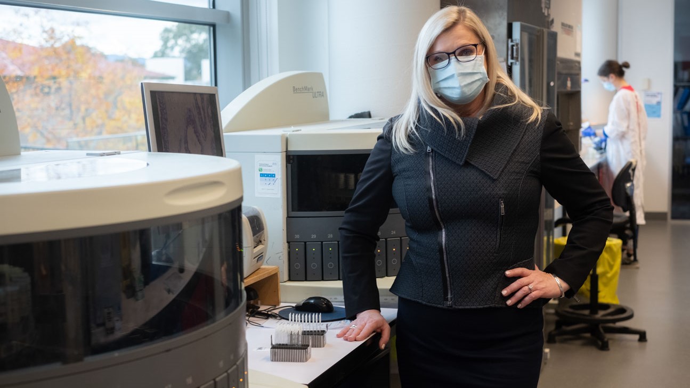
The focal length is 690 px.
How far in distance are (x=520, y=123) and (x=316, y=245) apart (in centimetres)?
78

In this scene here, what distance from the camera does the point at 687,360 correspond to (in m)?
3.48

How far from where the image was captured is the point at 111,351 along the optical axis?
2.67 feet

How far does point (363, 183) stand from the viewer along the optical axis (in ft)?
5.53

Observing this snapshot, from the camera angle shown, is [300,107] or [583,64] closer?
[300,107]

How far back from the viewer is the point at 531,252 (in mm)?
1567

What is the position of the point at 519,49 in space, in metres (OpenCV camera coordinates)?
(0.83, -0.69, 3.26)

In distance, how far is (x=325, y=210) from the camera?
2055 millimetres

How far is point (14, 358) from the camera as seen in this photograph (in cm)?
76

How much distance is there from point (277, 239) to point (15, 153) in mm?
883

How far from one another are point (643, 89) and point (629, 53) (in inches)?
16.7

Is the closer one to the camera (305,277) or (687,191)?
(305,277)

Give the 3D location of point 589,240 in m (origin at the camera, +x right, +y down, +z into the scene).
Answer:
(0.57, 0.11, 1.59)

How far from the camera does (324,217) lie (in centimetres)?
205

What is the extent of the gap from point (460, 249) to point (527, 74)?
210 centimetres

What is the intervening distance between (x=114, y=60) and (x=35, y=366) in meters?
2.07

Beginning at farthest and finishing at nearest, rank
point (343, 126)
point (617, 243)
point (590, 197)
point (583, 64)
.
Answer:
point (583, 64) → point (617, 243) → point (343, 126) → point (590, 197)

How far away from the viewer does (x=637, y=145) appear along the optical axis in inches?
245

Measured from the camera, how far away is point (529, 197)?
1.51m

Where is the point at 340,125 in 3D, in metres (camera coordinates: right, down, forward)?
(-0.01, -0.24, 2.39)

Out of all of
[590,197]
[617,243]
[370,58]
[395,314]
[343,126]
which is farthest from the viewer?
[617,243]

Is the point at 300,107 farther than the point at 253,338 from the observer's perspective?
Yes

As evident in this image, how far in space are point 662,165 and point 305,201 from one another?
21.4 feet
